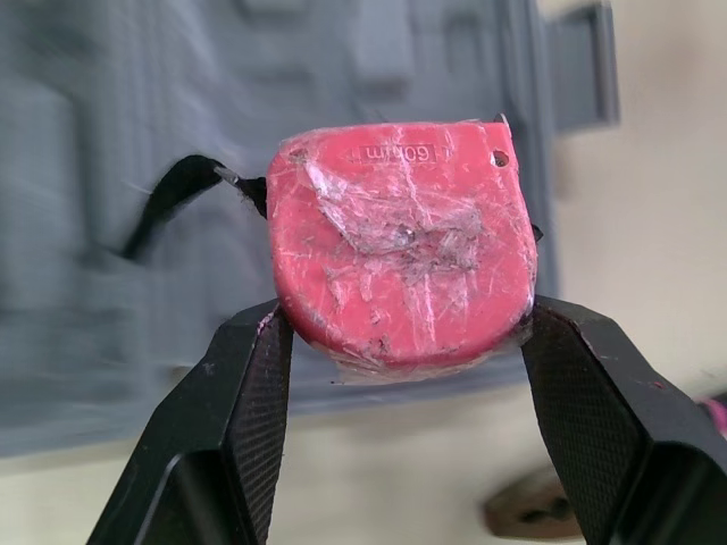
What's the camera-distance offset of the surface at [42, 370] beyond the surface at [349, 246]? Use a full sentence.
Answer: Taking the surface at [349, 246] as the reference, the surface at [42, 370] is farther away by 3.7cm.
What's the camera-distance offset of the surface at [493, 36] beyond the surface at [91, 209]? Use a full sentence.
Answer: Taking the surface at [91, 209] as the reference, the surface at [493, 36] is farther away by 2.5cm.
Q: distance between the surface at [493, 36] and the surface at [91, 209]? Use a full sentence.
Answer: The distance of the surface at [493, 36] from the surface at [91, 209] is about 13.7cm.
Measure how far the surface at [225, 127] and the surface at [349, 246] are from each other. Use a full sentence.
Answer: A string stretched from the surface at [225, 127] to the surface at [349, 246] would measure 7.5cm.
Depth of the surface at [315, 48] from the viewer? Use a full sentence.
Answer: The surface at [315, 48] appears at a camera distance of 14.2cm.
Tell me the distance between the camera and the surface at [211, 93]. Use a full sentence.
Answer: Looking through the camera, the surface at [211, 93] is about 13.7cm away.
What's the depth of the surface at [225, 127] in this frame? Use a full sentence.
Answer: The camera depth at the surface at [225, 127] is 13.7cm.
